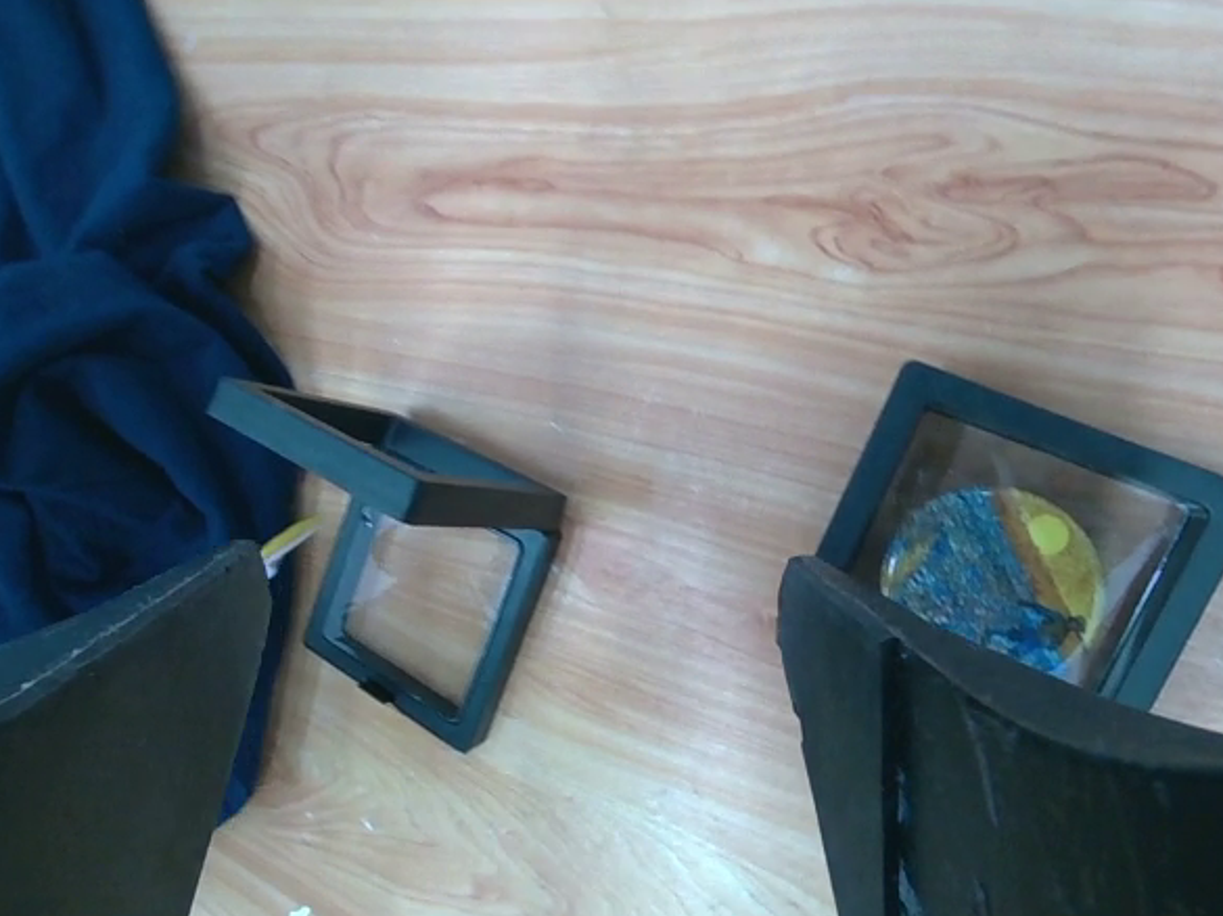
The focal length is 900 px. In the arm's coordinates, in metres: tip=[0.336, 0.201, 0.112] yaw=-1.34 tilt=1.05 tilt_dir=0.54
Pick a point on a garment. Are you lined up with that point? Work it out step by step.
Garment: at (13, 331)
Spot straight below the gripper: (711, 557)
Error right in the image ≈ -0.173 m
Error up in the image ≈ 0.064 m
Image right, in the arm's axes = (cos(yaw), sin(yaw)) = (cos(-1.34), sin(-1.34)) = (0.229, -0.973)
Image up, in the arm's axes = (-sin(yaw), cos(yaw)) = (0.973, 0.229)
Move = error right × image right + error up × image up = -0.173 × (0.229, -0.973) + 0.064 × (0.973, 0.229) = (0.023, 0.183) m
New position = tip + move = (0.336, 0.201) + (0.023, 0.183) = (0.359, 0.384) m
Length of the move = √(0.023² + 0.183²) = 0.184 m
Lined up (within 0.02 m)? 0.184 ≥ 0.02, so no
